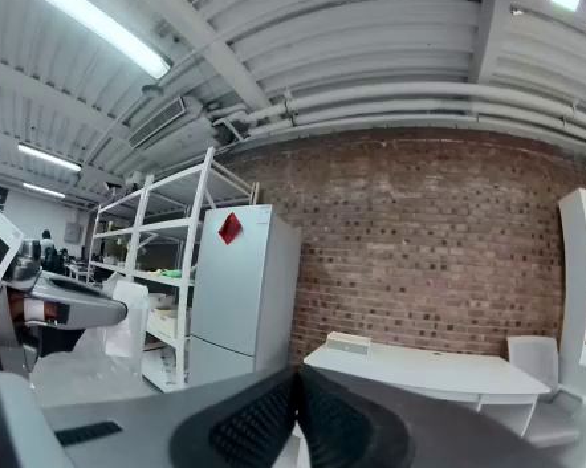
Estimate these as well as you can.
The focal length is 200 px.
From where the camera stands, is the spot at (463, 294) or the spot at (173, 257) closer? The spot at (463, 294).
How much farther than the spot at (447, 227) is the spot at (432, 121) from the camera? 0.21 m.
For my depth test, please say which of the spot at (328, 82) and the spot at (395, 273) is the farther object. The spot at (328, 82).
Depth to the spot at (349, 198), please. 1.62 m.
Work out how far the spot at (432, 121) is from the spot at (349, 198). 1.05 m.
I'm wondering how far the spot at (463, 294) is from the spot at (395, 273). 0.52 m.
